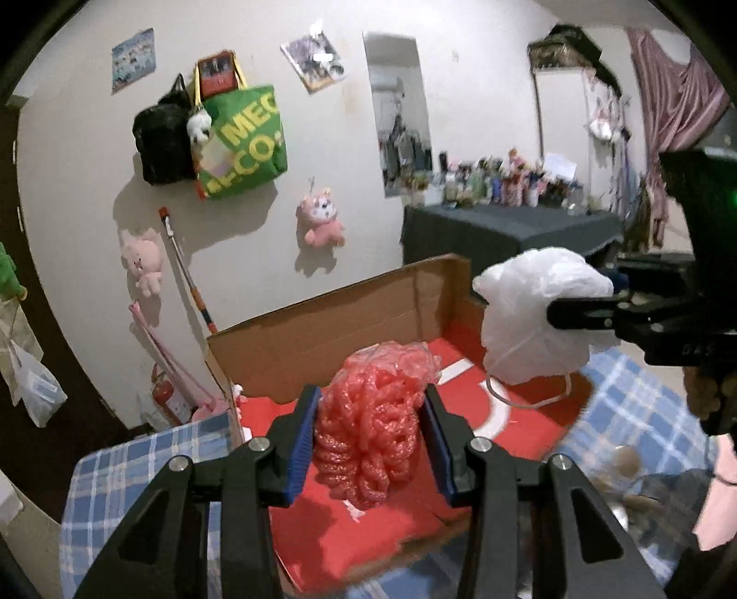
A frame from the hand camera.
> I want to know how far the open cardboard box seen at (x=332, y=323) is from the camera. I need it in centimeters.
35.6 centimeters.
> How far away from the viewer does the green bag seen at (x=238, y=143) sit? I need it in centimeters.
71.2 centimeters.
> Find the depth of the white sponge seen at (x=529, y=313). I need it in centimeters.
13.7 centimeters.
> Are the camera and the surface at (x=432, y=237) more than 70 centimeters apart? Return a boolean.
True
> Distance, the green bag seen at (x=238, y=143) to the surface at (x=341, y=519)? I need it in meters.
0.990 meters.
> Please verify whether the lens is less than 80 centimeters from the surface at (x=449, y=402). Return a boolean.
True
